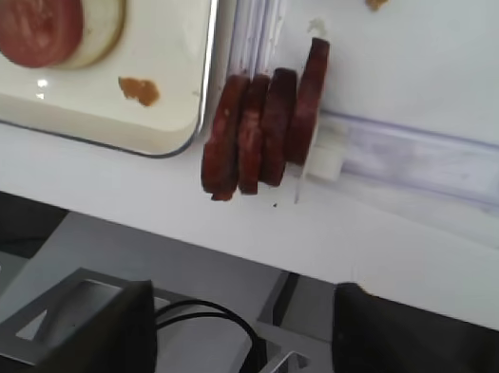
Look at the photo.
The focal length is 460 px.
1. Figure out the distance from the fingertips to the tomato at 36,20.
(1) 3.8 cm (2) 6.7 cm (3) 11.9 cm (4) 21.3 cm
(4)
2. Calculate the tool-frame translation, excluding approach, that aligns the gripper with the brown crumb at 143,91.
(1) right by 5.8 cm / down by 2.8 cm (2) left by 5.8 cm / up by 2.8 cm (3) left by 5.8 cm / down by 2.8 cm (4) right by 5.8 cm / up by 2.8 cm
(2)
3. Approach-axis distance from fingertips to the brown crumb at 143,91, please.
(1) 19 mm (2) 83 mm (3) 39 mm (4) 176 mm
(4)
